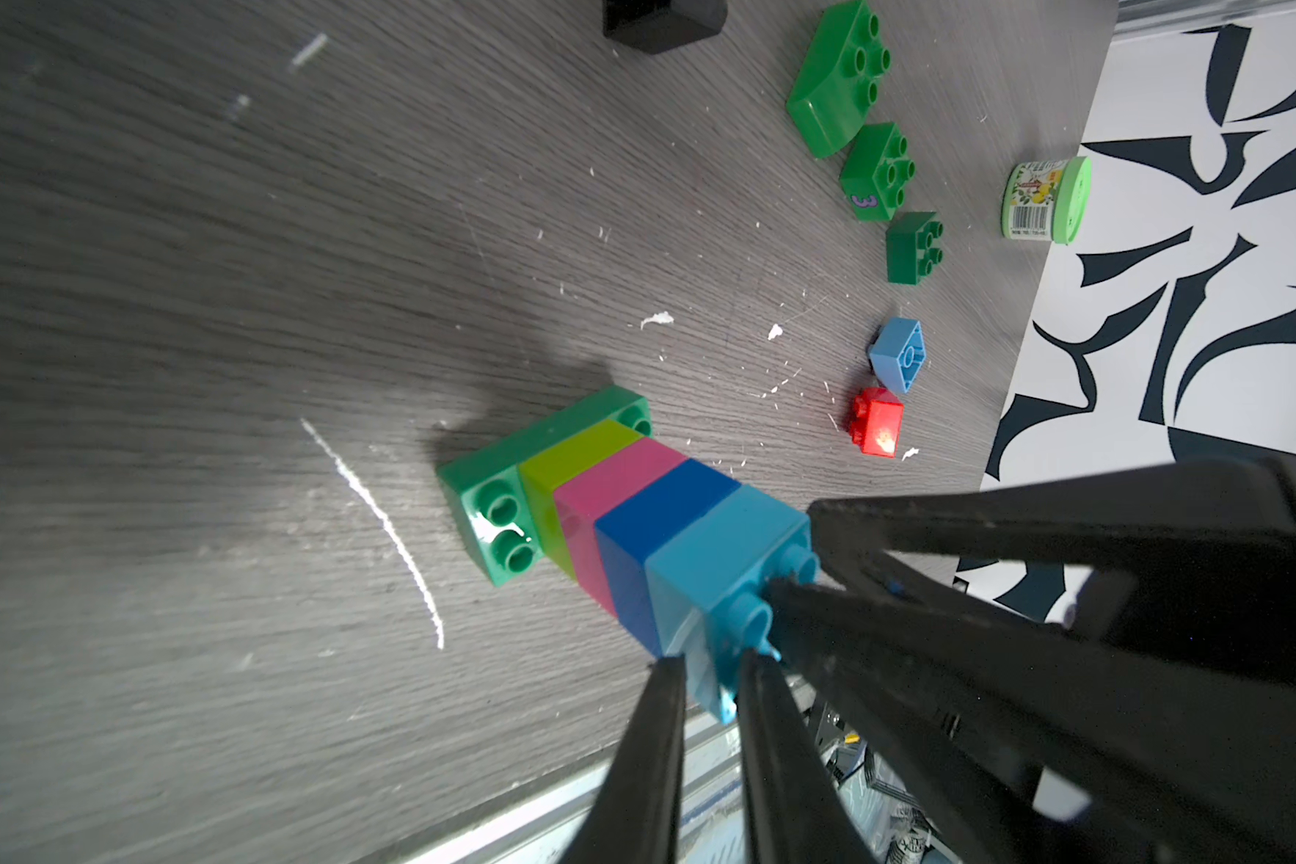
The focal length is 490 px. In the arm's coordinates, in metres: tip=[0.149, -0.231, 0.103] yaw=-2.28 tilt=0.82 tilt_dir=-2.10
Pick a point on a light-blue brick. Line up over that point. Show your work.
Light-blue brick: pixel (721, 564)
Where the gripper would land: (667, 653)
Gap right in the picture ≈ 0.009 m
Gap up in the picture ≈ 0.020 m
Picture right, in the arm's axes = (cos(yaw), sin(yaw)) = (cos(-2.28), sin(-2.28)) = (-0.651, -0.759)
Picture up, in the arm's axes = (-sin(yaw), cos(yaw)) = (0.759, -0.651)
Move = gap right × picture right + gap up × picture up = 0.009 × (-0.651, -0.759) + 0.020 × (0.759, -0.651) = (0.009, -0.020) m
Target = tip + move = (0.149, -0.231) + (0.009, -0.020) = (0.158, -0.251) m
Distance to move = √(0.009² + (-0.020)²) = 0.022 m
Already lined up (within 0.02 m)? 0.022 ≥ 0.02, so no
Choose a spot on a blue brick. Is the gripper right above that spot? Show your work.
Blue brick: pixel (900, 357)
Where the gripper would land: (667, 653)
Gap right in the picture ≈ 0.246 m
Gap up in the picture ≈ 0.005 m
Picture right, in the arm's axes = (cos(yaw), sin(yaw)) = (cos(-2.28), sin(-2.28)) = (-0.651, -0.759)
Picture up, in the arm's axes = (-sin(yaw), cos(yaw)) = (0.759, -0.651)
Move = gap right × picture right + gap up × picture up = 0.246 × (-0.651, -0.759) + 0.005 × (0.759, -0.651) = (-0.156, -0.190) m
Target = tip + move = (0.149, -0.231) + (-0.156, -0.190) = (-0.007, -0.421) m
Distance to move = √((-0.156)² + (-0.190)²) = 0.246 m
Lined up (within 0.02 m)? 0.246 ≥ 0.02, so no
